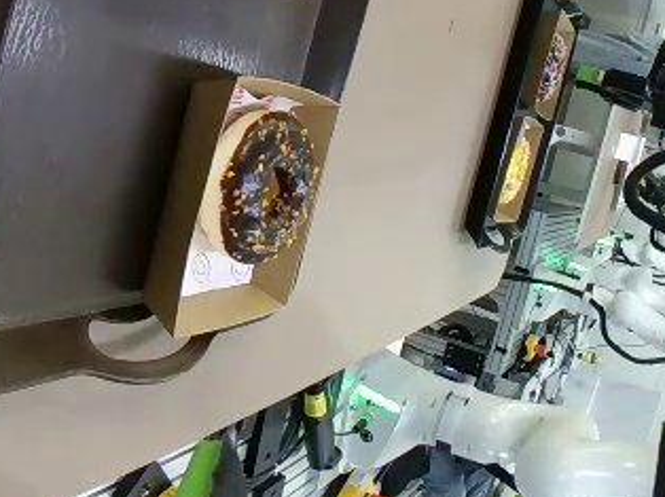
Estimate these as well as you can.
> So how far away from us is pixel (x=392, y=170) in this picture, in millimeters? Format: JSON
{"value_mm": 708}
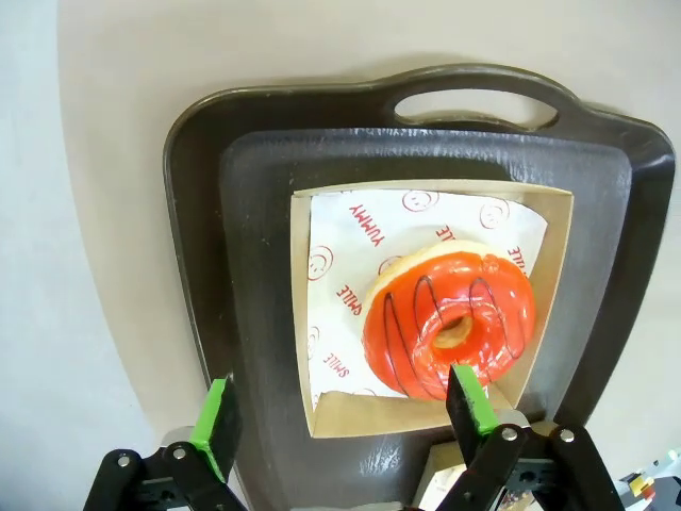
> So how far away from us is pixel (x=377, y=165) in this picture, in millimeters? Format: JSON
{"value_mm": 183}
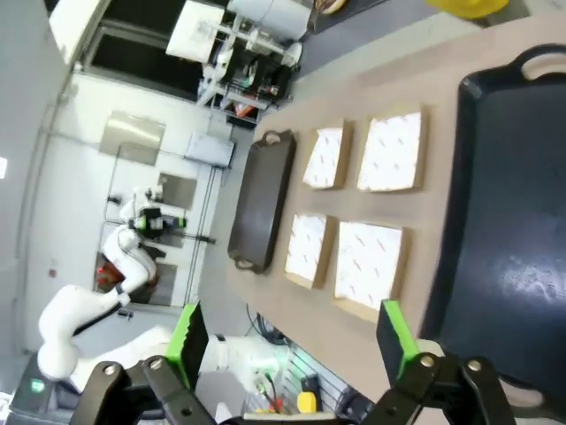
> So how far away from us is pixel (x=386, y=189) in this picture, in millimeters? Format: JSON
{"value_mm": 490}
